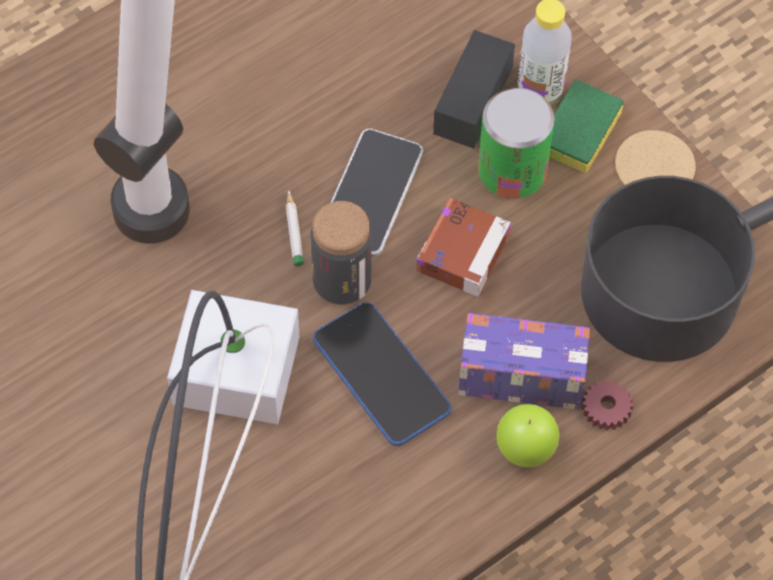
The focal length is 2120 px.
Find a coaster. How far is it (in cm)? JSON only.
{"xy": [653, 157], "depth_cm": 229.8}
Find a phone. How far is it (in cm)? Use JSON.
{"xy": [379, 180], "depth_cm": 227.6}
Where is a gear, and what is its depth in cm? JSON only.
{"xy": [603, 414], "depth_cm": 214.0}
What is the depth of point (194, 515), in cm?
191.1
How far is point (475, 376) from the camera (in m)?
2.12
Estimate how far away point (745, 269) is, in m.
2.17
